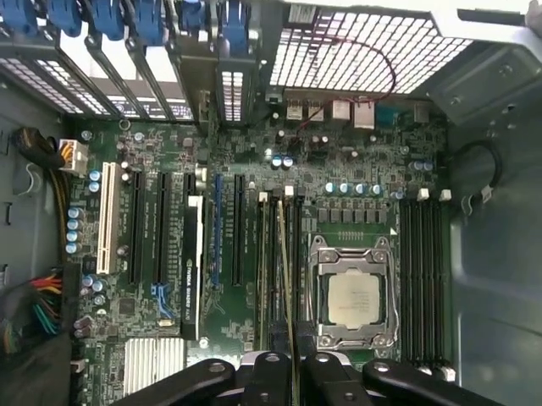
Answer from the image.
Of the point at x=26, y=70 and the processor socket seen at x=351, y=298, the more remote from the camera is the processor socket seen at x=351, y=298.
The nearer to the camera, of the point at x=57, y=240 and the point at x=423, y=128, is the point at x=57, y=240.
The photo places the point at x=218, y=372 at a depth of 10.0 cm.
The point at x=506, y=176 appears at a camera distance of 23.9 cm.
